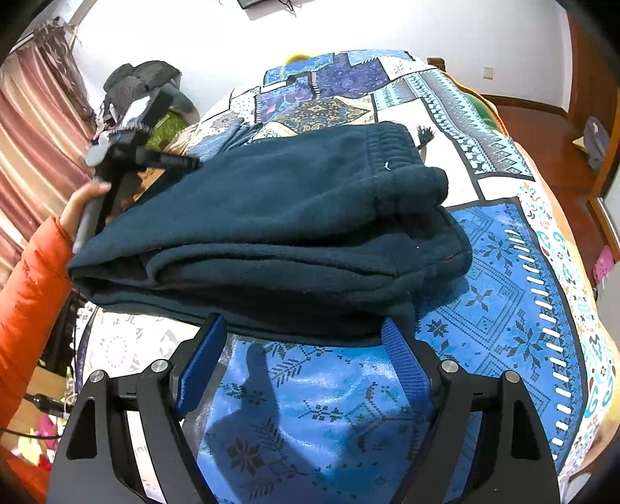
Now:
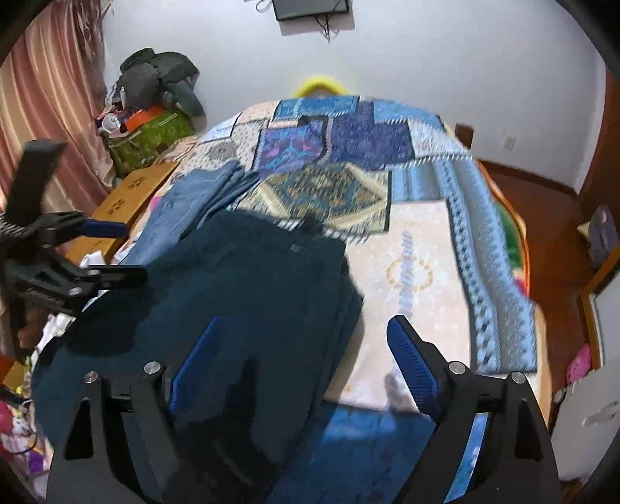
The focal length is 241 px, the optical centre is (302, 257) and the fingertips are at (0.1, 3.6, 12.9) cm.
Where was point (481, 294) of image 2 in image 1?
[461, 136]
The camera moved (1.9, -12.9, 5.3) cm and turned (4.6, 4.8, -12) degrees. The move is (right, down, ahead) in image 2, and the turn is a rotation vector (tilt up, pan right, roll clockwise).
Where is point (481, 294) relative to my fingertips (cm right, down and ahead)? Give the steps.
Same point in image 1: (461, 136)
Lens distortion: too large to triangulate
Depth by eye ~ 19.5 cm
Right of the camera ~ 18.4 cm
Down from the camera ~ 3.9 cm
From the fingertips = (right, down, depth) - fingertips = (18.4, 3.9, 19.5) - (0.1, 3.6, 12.9) = (18.3, 0.3, 6.6) cm
Between the fingers? no
